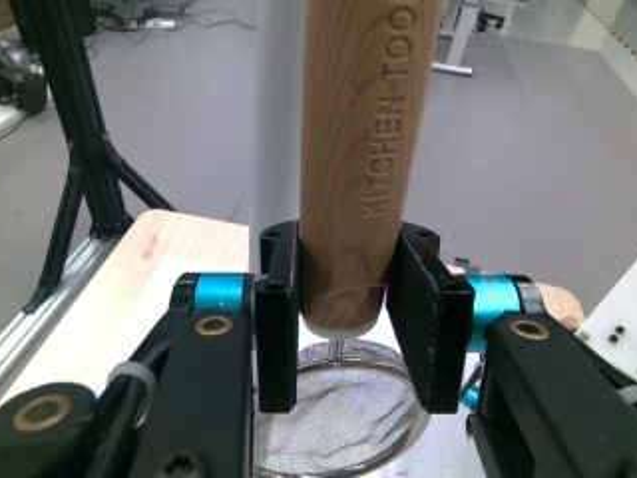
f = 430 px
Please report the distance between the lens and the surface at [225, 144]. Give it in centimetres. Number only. 183.0
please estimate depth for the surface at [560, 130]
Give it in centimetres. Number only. 228.3
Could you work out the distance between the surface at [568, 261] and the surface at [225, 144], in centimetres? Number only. 138.7
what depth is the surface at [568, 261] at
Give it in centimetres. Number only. 151.8
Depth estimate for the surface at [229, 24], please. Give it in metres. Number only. 2.982
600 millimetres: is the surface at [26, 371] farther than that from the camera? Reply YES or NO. NO
